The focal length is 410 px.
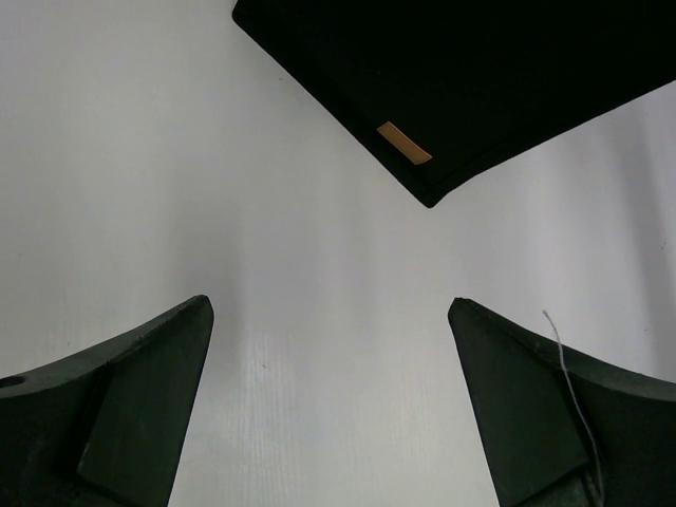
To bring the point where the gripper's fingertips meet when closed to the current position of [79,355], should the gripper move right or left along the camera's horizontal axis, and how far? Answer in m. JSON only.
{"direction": "left", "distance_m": 0.058}

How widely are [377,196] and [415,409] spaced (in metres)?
0.196

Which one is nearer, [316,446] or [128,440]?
[128,440]

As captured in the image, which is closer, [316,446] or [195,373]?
[195,373]

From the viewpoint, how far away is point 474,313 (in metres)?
0.129

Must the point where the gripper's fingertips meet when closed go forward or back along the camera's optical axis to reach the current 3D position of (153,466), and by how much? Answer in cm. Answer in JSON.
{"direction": "back", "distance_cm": 4.6}

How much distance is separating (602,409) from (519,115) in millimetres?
263

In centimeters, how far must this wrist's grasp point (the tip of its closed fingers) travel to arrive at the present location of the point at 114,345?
7.3

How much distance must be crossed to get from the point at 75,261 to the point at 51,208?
41mm

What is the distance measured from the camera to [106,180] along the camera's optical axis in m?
0.301

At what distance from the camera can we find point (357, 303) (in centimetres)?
36.1

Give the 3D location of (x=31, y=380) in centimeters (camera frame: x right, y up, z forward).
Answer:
(-5.8, -2.3, 7.7)

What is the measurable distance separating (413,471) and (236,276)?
0.740 ft

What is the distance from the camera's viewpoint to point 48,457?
66mm

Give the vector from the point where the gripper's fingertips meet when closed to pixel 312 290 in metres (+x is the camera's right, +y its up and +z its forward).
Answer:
(-0.021, -0.009, 0.198)

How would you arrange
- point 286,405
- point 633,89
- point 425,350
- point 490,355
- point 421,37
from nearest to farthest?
point 490,355, point 633,89, point 421,37, point 286,405, point 425,350

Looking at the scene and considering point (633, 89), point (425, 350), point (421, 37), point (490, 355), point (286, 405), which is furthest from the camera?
point (425, 350)

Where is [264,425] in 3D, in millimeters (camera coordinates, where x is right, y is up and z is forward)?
(-57, -128, 314)

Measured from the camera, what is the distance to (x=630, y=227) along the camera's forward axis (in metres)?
0.526

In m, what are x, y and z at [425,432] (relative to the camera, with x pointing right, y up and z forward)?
(0.076, -0.156, 0.364)

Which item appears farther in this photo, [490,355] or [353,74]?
[353,74]

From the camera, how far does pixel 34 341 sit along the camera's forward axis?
268mm

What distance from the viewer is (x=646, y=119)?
584mm

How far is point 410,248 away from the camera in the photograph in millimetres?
392

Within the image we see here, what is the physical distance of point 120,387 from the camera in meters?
0.087

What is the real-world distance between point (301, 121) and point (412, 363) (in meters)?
0.240

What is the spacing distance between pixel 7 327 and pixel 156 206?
123 millimetres
